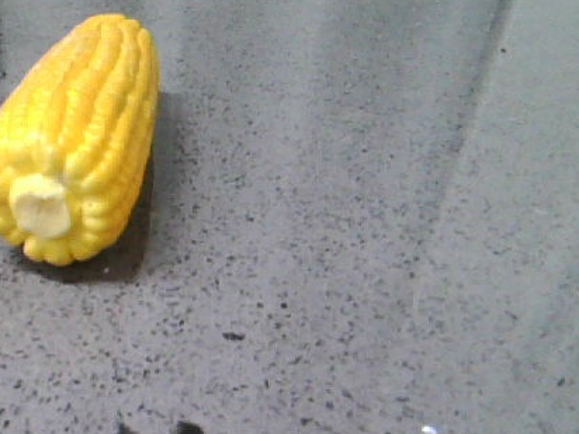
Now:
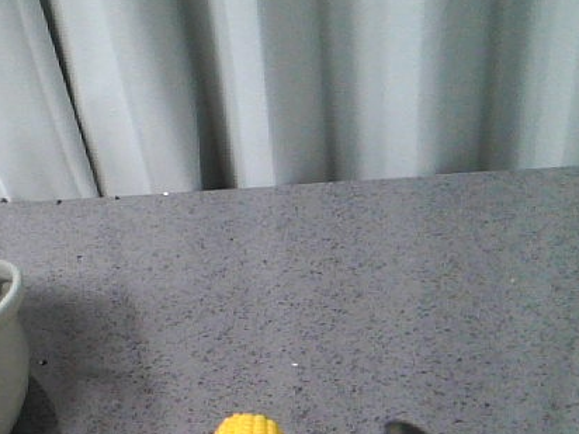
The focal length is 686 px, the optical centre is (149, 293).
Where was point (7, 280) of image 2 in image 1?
out of view
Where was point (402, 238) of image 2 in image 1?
out of view
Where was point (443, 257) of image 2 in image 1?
[351, 3]
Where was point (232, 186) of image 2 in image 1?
out of view
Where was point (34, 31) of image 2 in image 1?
out of view
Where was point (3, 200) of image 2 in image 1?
out of view
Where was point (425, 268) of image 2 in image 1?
[331, 7]
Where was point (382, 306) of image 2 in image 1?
[283, 23]
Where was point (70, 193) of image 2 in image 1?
out of view
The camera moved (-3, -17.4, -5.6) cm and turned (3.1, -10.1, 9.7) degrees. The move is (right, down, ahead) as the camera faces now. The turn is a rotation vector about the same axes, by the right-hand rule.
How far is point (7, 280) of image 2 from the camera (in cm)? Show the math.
In image 1: out of view, so can't triangulate
Estimated depth: about 38.2 cm
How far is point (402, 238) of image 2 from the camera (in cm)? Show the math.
In image 1: out of view, so can't triangulate
Estimated depth: about 54.3 cm
